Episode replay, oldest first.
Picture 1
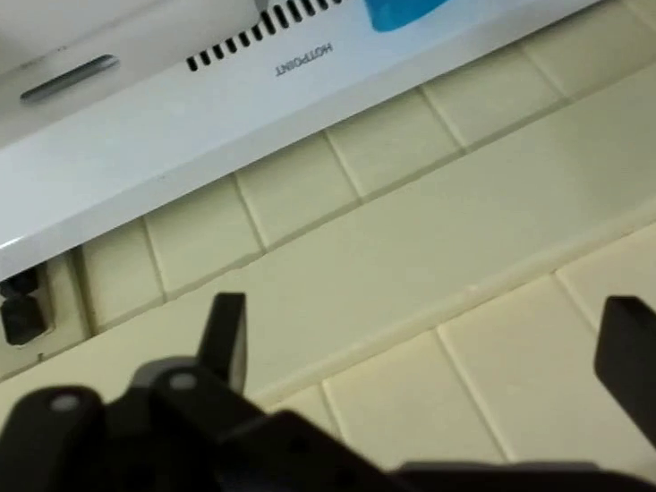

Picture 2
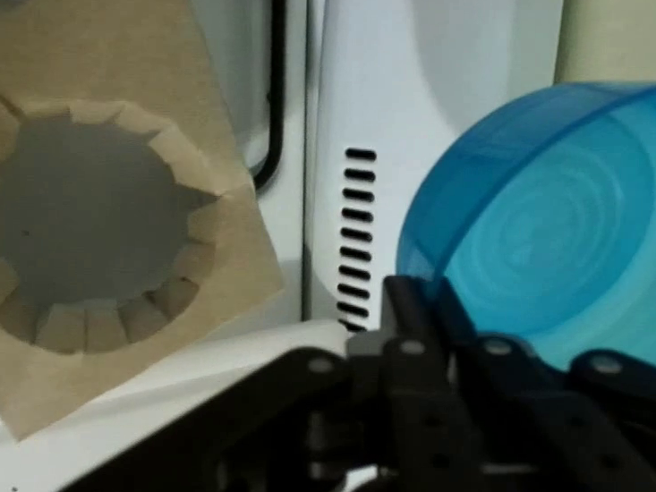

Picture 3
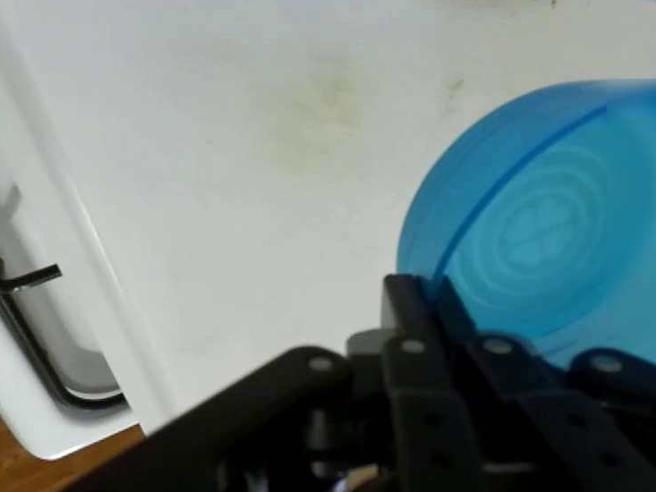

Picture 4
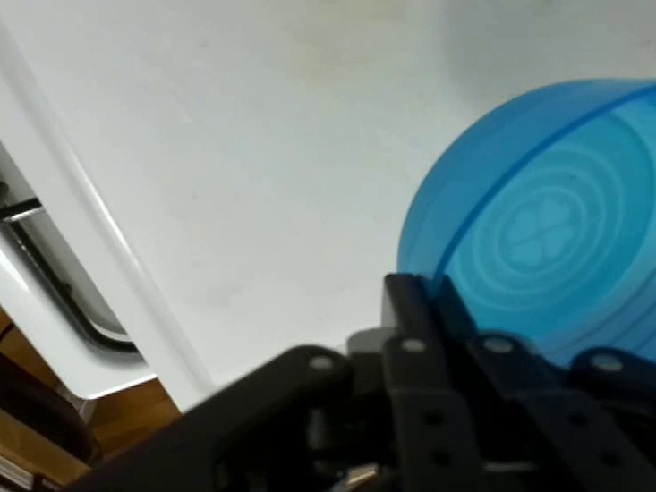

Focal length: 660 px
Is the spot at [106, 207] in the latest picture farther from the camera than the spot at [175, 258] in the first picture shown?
no

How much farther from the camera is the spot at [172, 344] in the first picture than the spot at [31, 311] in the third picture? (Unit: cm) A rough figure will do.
13

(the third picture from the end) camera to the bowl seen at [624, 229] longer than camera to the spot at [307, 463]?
yes

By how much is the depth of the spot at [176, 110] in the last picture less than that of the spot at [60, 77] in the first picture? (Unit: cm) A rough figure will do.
23

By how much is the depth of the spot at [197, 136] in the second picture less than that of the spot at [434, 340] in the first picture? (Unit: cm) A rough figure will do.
19

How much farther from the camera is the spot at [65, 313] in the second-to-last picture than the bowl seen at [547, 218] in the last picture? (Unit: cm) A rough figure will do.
12

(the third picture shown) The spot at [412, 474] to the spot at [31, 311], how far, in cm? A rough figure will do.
28

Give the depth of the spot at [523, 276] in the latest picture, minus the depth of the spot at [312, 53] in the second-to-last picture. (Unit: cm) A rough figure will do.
-5

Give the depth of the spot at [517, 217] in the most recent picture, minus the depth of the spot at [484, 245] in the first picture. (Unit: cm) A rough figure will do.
-22

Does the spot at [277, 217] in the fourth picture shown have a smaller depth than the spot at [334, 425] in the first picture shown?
yes

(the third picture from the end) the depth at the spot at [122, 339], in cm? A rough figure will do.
22

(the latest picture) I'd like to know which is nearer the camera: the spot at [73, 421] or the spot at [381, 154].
spot at [381, 154]

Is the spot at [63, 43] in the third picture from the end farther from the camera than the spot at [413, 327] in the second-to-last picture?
yes

